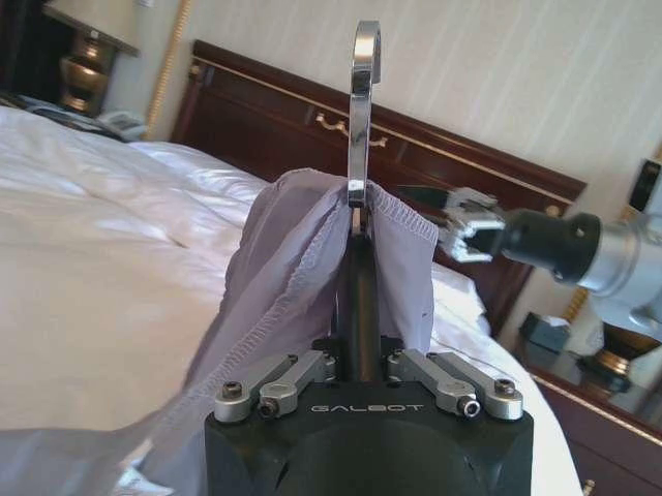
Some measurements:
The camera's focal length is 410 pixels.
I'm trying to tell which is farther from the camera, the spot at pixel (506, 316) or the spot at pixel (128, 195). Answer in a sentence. Seen from the camera, of the spot at pixel (506, 316) and the spot at pixel (128, 195) the further one is the spot at pixel (506, 316).
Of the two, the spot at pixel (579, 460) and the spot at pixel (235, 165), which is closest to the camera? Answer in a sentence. Weighing the spot at pixel (579, 460) against the spot at pixel (235, 165) for camera distance, the nearer is the spot at pixel (579, 460).
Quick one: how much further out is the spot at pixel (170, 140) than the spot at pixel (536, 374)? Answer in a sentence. Along the optical axis, the spot at pixel (170, 140) is offset behind the spot at pixel (536, 374) by 98 cm.
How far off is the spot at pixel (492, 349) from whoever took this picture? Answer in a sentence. The spot at pixel (492, 349) lies at roughly 95 cm from the camera.
